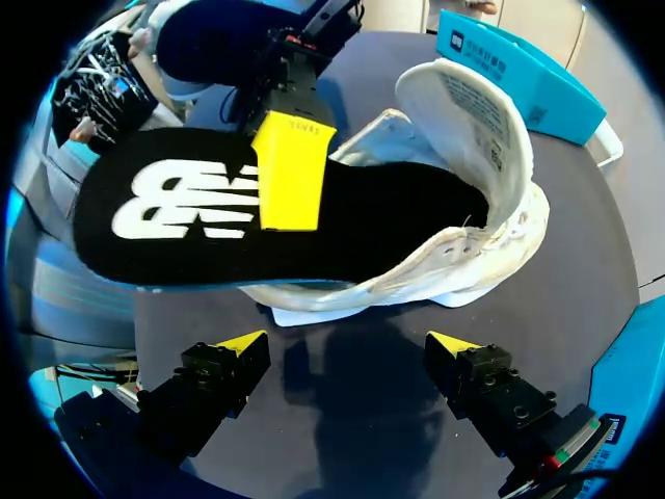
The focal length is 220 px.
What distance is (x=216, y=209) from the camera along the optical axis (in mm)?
60

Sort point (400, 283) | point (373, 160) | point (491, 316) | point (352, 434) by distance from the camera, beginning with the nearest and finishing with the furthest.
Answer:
point (400, 283), point (373, 160), point (352, 434), point (491, 316)

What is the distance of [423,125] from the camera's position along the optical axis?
95 mm

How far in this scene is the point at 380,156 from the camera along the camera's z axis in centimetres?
12.5

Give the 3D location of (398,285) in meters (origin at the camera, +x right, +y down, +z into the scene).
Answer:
(0.024, 0.014, 0.102)

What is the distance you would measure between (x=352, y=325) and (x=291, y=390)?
83 millimetres

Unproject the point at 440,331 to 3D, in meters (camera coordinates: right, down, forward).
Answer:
(0.081, 0.066, 0.172)

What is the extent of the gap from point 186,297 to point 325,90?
36.9 centimetres

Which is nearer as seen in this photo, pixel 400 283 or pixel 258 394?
pixel 400 283

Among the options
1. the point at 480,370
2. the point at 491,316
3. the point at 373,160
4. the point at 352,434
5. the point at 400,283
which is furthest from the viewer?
the point at 491,316

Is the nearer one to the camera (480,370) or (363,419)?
(480,370)

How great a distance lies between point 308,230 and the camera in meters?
0.080

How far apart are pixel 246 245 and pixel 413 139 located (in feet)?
0.351

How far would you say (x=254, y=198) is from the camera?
0.224 ft

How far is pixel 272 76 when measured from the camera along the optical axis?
0.069 meters

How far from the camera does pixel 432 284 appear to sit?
0.114 m

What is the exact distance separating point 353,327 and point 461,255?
0.116 metres

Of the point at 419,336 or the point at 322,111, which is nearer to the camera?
the point at 322,111

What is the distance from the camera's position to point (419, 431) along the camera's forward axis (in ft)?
0.469

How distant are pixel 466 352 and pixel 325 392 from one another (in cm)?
13.5

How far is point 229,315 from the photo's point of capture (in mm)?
190

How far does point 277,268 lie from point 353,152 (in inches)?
3.47

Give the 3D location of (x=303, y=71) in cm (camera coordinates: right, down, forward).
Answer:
(-1.9, -8.0, 6.8)
